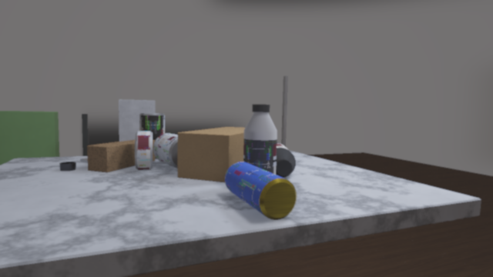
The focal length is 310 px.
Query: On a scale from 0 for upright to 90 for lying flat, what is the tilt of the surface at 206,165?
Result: about 0 degrees
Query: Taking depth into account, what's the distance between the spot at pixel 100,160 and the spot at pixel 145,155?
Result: about 4 inches
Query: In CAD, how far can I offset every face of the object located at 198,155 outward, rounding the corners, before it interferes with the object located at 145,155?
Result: about 3 inches
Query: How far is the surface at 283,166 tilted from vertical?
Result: about 0 degrees
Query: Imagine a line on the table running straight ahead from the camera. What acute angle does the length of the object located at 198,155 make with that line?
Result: about 19 degrees
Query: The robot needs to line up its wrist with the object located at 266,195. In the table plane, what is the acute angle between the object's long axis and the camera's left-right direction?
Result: about 67 degrees
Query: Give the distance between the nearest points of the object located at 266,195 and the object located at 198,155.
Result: about 3 inches
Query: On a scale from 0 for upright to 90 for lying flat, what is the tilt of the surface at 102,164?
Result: about 0 degrees
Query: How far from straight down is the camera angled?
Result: about 85 degrees
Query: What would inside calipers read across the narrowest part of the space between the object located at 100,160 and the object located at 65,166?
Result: about 1 inch
